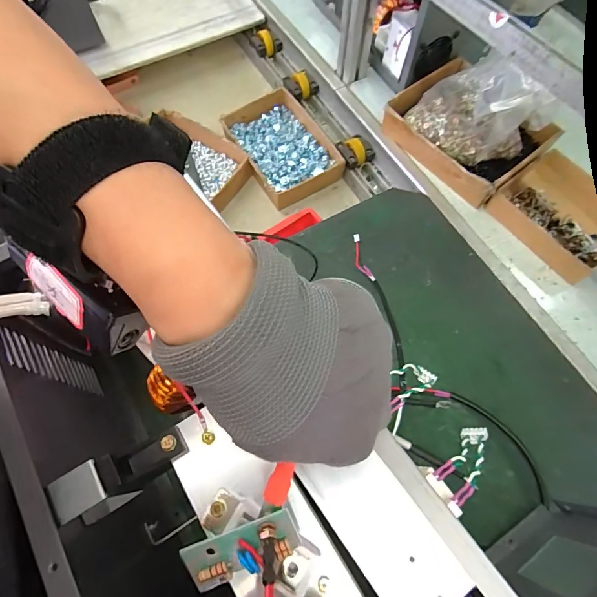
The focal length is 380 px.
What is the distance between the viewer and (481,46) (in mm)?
635

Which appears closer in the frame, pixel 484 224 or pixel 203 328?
pixel 203 328

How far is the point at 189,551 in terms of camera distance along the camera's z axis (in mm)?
219

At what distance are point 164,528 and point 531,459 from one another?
40.4cm

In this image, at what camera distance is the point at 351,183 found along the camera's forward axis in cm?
69.7

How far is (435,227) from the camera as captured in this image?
558mm

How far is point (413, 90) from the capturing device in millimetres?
614

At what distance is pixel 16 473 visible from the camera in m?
0.230

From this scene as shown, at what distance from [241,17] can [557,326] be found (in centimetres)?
81.8

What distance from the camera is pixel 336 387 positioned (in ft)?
0.499

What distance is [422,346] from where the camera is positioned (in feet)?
1.653

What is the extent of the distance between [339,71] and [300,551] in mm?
754

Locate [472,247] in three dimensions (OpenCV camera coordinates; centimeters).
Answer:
(25.6, -7.5, 56.0)

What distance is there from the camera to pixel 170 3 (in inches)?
31.88

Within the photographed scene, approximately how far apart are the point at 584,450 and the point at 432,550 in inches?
12.71

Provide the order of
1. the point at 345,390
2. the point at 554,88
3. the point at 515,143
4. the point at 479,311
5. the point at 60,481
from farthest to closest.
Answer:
1. the point at 515,143
2. the point at 479,311
3. the point at 554,88
4. the point at 60,481
5. the point at 345,390

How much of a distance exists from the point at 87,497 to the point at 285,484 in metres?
0.117

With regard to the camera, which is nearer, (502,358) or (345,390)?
(345,390)

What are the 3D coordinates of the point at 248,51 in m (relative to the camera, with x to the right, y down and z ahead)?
(-0.109, -0.536, 0.828)

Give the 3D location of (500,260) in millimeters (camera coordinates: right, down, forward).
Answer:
(294, -56, 556)

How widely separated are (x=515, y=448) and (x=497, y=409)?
45 mm

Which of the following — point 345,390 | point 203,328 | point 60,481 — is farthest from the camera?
point 60,481

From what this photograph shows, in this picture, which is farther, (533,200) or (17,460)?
(533,200)
